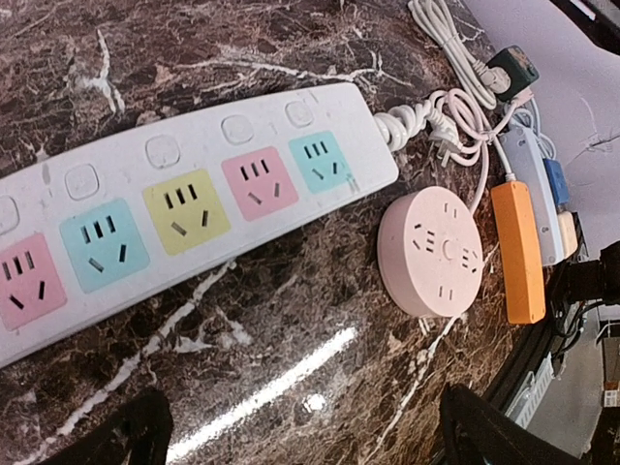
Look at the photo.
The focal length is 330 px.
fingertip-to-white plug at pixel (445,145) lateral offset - right by 0.124 meters
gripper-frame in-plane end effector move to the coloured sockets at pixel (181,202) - left by 0.059 meters / up by 0.040 meters
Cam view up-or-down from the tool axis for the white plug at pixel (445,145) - up
